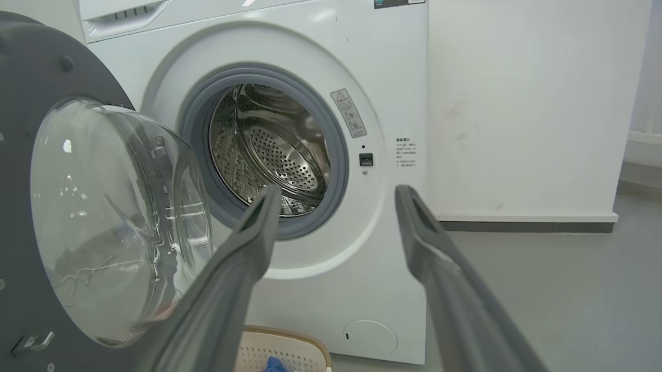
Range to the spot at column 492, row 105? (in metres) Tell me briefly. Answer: 0.930 metres from the camera.
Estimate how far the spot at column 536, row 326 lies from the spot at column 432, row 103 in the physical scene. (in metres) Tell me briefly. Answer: Straight line: 0.696 metres.
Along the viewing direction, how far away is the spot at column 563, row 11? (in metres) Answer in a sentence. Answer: The spot at column 563, row 11 sits about 0.786 metres away.
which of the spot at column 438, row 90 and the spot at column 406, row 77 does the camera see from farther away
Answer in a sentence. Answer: The spot at column 438, row 90 is further away.
